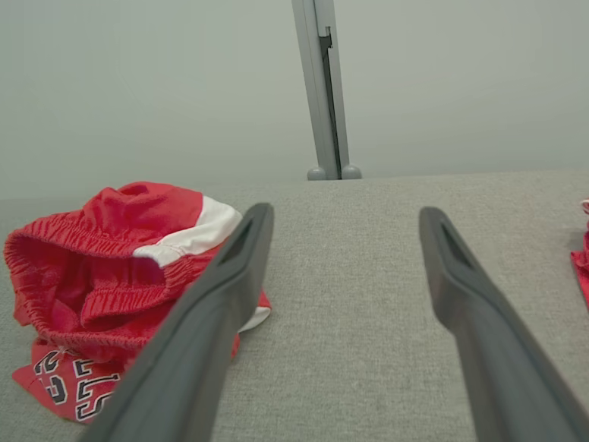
Operator: What's the length of the vector from pixel x=490, y=368 to pixel x=357, y=83 (mm)? No need to be exact.
Robot: 622 mm
Operator: Work out whether pixel x=296, y=149 or pixel x=572, y=345 is the more distant one.
Robot: Pixel x=296, y=149
Operator: Could you estimate how far pixel x=357, y=83 is from the camera (mm)? No need to be exact.
Robot: 619 mm
Operator: Depth to pixel x=155, y=171, please. (in mm) No need to be exact.
Robot: 826 mm
Operator: At what distance from the camera does pixel x=45, y=257 appear (mm)? No need to be exact.
Robot: 256 mm
Operator: What's the distance from my viewpoint to pixel x=490, y=368 (mm)? No need to be exact.
Robot: 61 mm
Operator: Pixel x=572, y=345 and pixel x=45, y=257: distance (mm)? No need to be exact.
Robot: 330 mm
Operator: Looking at this photo, what's the depth of pixel x=289, y=7 (mm)? No need to be exact.
Robot: 576 mm
